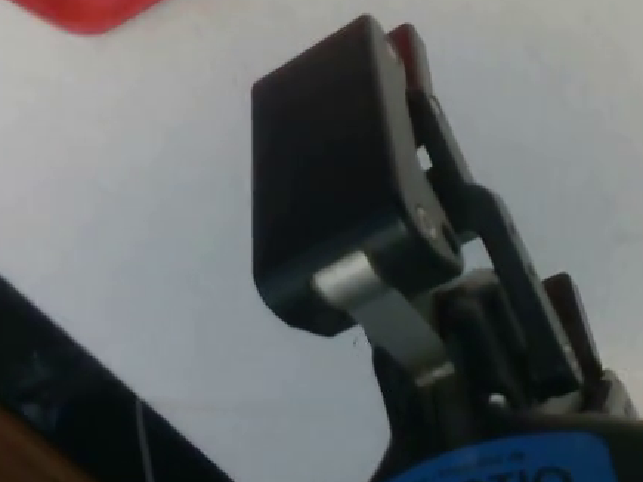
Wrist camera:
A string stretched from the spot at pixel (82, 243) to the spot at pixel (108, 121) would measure 4.9 inches.
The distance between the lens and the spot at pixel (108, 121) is 24.7 inches.
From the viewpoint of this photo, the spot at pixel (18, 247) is 28.5 inches away.
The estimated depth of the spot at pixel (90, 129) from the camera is 25.0 inches.
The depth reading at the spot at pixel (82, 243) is 28.0 inches.
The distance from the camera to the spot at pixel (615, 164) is 22.9 inches.
